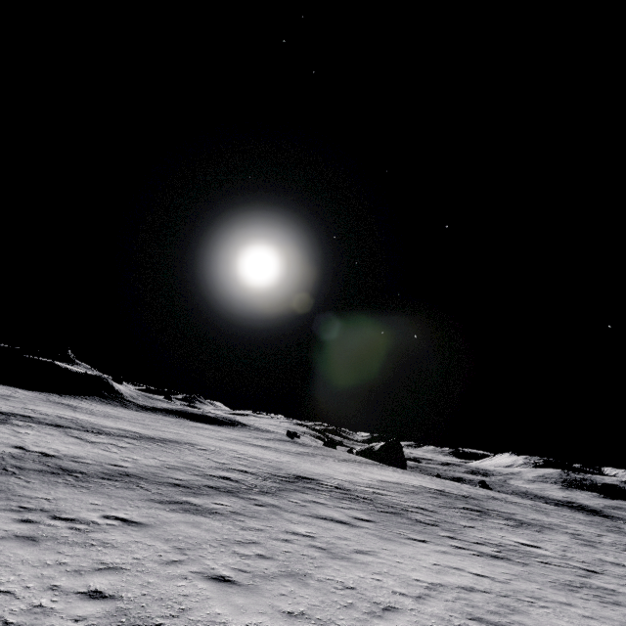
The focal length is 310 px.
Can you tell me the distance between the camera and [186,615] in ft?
16.9

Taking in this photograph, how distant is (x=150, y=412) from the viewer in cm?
6425

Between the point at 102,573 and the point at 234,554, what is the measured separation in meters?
3.14

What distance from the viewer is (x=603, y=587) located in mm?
11852

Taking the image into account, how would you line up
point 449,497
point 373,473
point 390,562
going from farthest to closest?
point 373,473 → point 449,497 → point 390,562

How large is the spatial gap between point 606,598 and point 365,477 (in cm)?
2285

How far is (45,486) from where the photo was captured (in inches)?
415

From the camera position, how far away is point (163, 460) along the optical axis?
1938 cm

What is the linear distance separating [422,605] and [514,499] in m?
44.3

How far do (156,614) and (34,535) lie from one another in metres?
4.16

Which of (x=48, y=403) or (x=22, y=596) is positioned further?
(x=48, y=403)

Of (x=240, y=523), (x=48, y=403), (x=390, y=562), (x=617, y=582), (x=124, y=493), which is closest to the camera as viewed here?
(x=390, y=562)

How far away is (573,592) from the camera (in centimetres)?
1052

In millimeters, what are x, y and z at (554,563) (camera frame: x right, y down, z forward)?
(10736, 11172, 13938)

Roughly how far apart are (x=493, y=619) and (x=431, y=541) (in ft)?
22.7

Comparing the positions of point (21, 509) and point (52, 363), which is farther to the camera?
point (52, 363)

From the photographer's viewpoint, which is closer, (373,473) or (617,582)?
(617,582)

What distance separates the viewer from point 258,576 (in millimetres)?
7059

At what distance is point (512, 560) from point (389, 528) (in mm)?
4942

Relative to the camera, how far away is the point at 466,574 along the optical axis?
1008 centimetres

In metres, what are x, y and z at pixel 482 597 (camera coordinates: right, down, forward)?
(4.58, 7.67, 8.45)

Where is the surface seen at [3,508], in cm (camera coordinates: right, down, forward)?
(-804, 507, 812)

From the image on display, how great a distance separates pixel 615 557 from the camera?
1861cm
